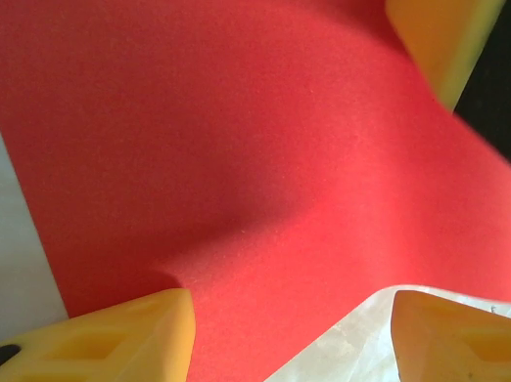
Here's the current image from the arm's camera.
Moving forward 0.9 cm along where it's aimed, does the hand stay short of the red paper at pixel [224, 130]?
Yes.
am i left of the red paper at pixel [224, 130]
No.
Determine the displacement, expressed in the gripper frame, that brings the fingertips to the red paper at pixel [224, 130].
1.7 cm left, then 3.8 cm up, then 2.0 cm forward.
